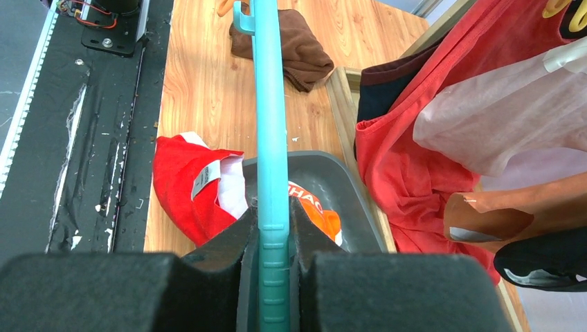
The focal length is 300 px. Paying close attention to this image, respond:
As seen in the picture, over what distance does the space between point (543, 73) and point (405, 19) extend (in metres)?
0.703

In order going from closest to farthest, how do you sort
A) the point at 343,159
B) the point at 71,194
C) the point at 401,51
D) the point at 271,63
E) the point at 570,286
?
1. the point at 271,63
2. the point at 570,286
3. the point at 71,194
4. the point at 343,159
5. the point at 401,51

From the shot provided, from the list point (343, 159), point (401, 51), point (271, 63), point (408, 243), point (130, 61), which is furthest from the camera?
point (401, 51)

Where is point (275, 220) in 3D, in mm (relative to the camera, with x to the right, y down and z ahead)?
(-5, 19, 102)

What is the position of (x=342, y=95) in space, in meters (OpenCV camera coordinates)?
(0.098, -0.130, 0.566)

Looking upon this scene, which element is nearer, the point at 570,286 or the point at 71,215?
the point at 570,286

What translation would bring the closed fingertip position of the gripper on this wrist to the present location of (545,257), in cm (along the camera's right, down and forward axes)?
(24.7, 6.9, 13.0)

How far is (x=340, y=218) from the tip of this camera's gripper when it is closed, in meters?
0.360

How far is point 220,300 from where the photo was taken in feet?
0.179

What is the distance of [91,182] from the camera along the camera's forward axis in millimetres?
381

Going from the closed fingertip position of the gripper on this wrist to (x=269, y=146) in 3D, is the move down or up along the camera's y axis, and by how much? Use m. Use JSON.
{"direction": "up", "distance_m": 0.026}

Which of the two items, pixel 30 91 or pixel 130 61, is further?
pixel 130 61

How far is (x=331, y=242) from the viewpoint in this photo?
0.294ft

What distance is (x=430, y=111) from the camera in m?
0.359

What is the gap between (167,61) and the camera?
49.3 cm

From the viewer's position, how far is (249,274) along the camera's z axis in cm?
7.8

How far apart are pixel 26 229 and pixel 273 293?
380 millimetres

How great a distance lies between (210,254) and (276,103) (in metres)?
0.061

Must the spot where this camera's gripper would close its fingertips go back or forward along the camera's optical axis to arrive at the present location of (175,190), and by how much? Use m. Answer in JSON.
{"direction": "forward", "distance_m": 0.166}

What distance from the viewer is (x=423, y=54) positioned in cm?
35.9

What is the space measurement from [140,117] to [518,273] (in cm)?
53.3

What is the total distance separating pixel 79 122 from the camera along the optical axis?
0.403 m

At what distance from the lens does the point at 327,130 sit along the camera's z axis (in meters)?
0.574

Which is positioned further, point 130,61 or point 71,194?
point 130,61

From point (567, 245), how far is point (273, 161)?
297 millimetres

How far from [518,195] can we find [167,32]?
559 millimetres

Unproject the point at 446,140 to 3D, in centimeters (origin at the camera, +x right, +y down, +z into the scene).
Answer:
(20.2, -3.1, 38.3)
